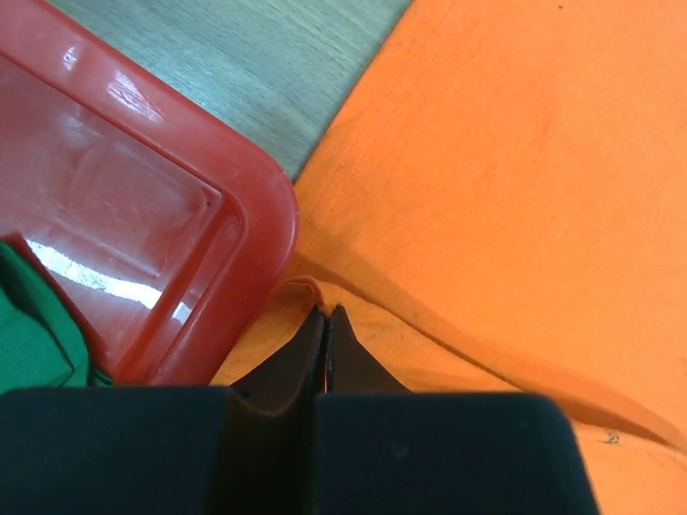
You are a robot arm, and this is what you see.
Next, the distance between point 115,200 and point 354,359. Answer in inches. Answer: about 4.9 inches
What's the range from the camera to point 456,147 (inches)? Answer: about 7.6 inches
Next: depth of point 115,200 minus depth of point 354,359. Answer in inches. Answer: about 2.7 inches
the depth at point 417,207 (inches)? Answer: about 7.7 inches
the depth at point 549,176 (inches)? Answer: about 8.2 inches
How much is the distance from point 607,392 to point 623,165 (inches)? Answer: about 5.3 inches
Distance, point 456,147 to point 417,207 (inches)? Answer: about 1.3 inches
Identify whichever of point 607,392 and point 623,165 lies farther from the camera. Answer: point 607,392
